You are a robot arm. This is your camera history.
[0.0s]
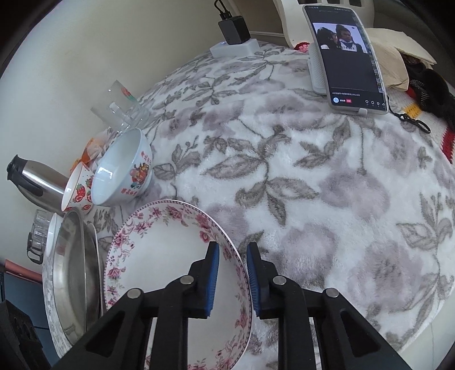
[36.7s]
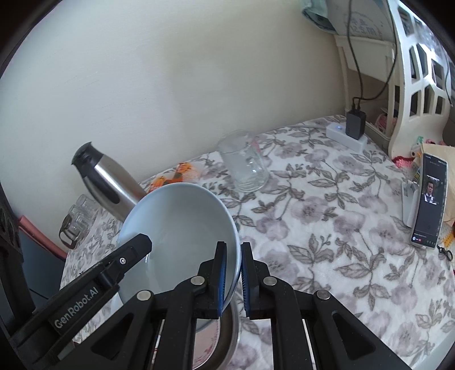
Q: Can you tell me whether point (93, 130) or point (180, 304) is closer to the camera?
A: Point (180, 304).
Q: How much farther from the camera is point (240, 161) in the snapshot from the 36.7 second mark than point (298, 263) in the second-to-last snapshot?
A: 8.1 inches.
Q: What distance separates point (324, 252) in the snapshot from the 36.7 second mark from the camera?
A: 9.8 inches.
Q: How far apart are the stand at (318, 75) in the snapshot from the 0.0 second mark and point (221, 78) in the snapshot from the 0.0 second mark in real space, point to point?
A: 7.1 inches.
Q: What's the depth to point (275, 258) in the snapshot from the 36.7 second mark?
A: 11.0 inches.
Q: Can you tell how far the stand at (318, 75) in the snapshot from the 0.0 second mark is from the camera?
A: 5.6 inches.
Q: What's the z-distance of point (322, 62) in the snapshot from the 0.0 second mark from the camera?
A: 5.0 inches.
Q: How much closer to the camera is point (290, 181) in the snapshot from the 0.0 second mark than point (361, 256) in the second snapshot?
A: 2.8 inches.
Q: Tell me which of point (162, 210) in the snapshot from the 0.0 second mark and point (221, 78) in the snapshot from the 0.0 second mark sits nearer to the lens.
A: Point (162, 210) in the snapshot from the 0.0 second mark.
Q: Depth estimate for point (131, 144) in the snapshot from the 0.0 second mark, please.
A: 8.5 inches.
